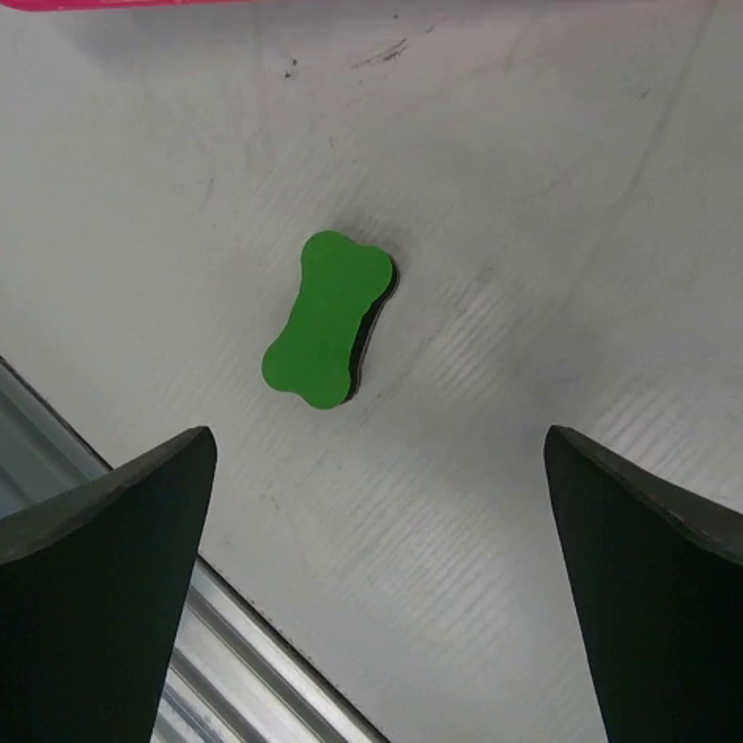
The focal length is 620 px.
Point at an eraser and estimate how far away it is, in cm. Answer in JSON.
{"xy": [329, 320], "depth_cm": 26.0}
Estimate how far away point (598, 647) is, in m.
0.12
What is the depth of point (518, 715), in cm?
26.0
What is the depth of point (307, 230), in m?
0.28
